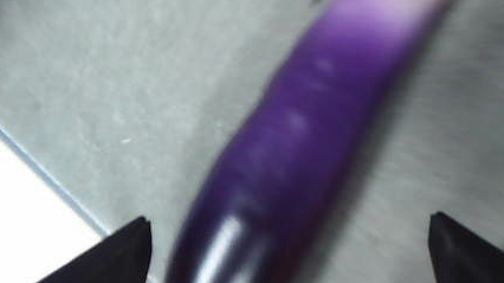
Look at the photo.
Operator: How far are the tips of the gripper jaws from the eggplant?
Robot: Roughly 6.5 cm.
